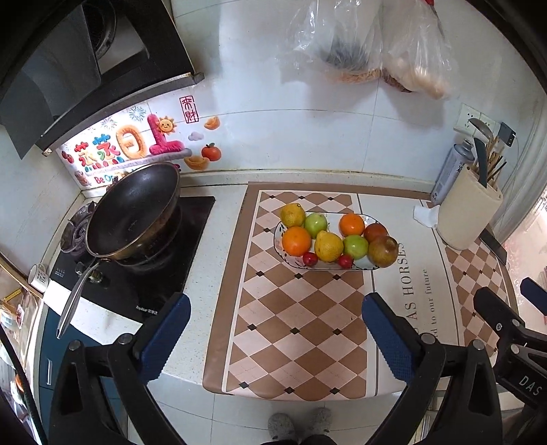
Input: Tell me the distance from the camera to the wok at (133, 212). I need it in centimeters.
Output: 50.9 centimetres
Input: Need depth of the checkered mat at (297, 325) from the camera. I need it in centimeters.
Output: 37.8 centimetres
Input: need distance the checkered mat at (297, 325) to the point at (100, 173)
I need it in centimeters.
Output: 92.4 centimetres
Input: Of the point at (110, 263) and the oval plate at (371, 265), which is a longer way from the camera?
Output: The point at (110, 263)
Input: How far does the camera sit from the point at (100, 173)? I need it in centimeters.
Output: 62.6 centimetres
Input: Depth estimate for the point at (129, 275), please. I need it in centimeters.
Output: 46.0 centimetres
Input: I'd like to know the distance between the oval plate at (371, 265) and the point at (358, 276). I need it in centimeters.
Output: 3.6 centimetres
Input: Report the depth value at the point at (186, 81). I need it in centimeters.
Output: 31.4 centimetres
